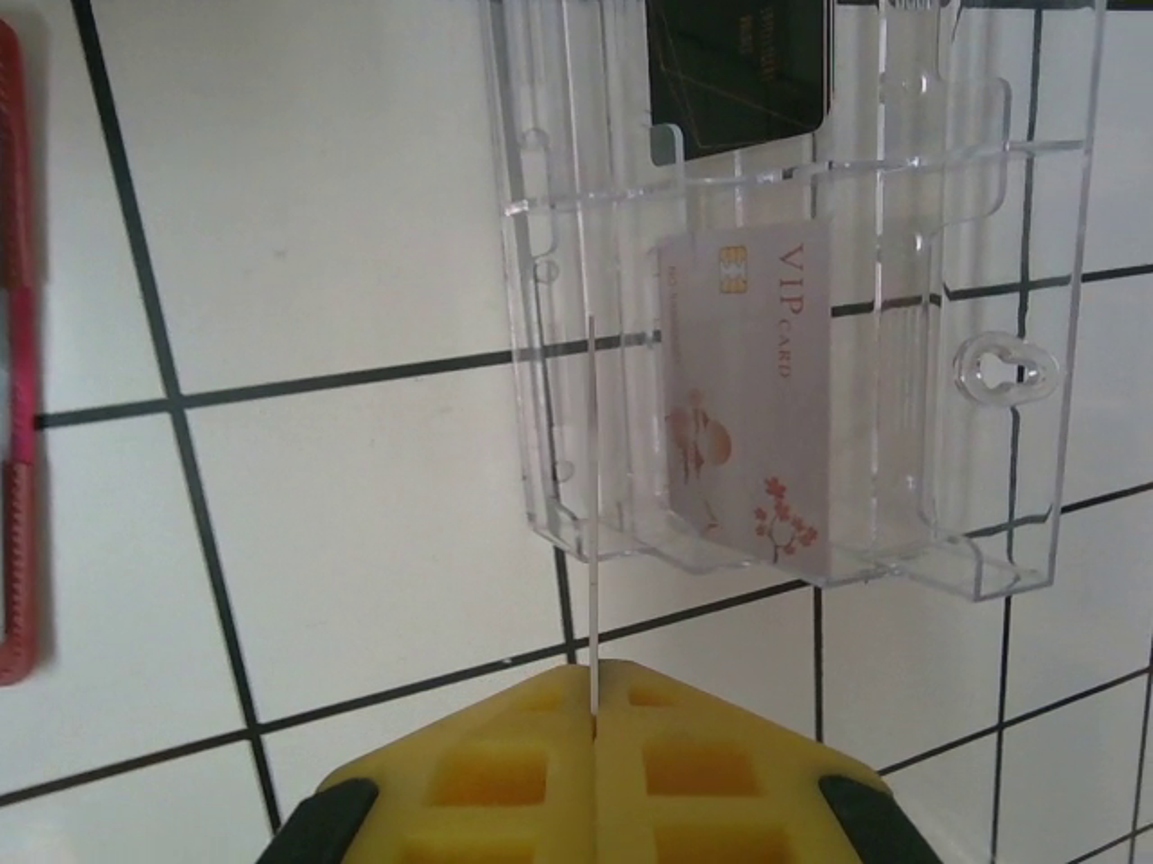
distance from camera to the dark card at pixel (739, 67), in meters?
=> 0.162m
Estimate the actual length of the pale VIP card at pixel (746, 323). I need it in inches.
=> 3.3in
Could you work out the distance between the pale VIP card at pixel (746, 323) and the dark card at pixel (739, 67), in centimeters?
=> 5.9cm
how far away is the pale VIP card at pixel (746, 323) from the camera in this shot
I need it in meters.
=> 0.177m
